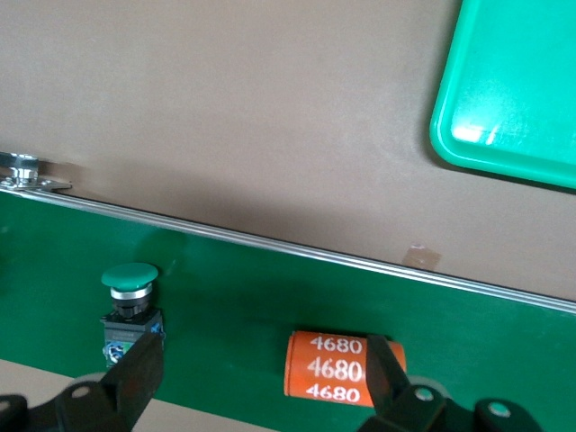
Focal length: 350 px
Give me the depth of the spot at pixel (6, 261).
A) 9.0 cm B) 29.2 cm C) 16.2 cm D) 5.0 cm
B)
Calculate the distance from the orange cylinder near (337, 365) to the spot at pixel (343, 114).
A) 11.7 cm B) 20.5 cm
B)
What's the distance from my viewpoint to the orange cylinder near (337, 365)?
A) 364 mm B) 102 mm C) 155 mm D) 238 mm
D)
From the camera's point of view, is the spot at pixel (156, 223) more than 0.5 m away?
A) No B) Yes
A)
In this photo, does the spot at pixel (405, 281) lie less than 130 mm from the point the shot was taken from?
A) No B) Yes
A)
